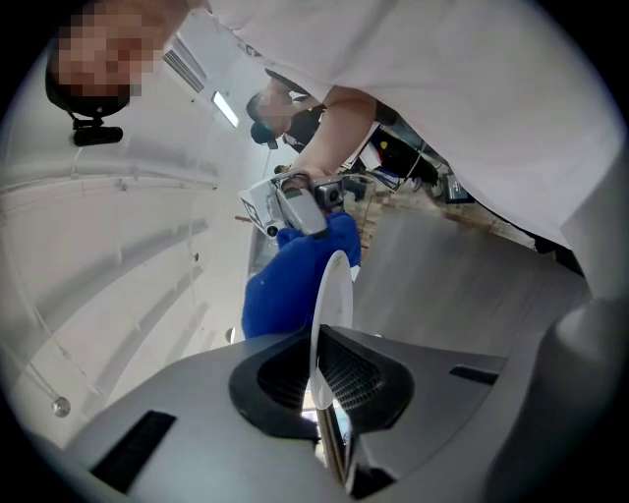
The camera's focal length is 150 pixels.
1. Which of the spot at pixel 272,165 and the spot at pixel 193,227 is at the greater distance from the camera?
The spot at pixel 272,165.
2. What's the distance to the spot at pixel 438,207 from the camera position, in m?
1.13 m.
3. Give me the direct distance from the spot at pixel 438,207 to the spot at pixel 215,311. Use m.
6.39 m.
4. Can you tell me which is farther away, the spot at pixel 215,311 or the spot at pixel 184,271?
The spot at pixel 215,311.
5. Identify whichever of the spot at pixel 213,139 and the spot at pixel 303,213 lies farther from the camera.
The spot at pixel 213,139.
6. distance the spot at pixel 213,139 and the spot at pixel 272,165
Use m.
1.72 m.
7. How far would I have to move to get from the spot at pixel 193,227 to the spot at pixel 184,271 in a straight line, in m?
1.18 m.
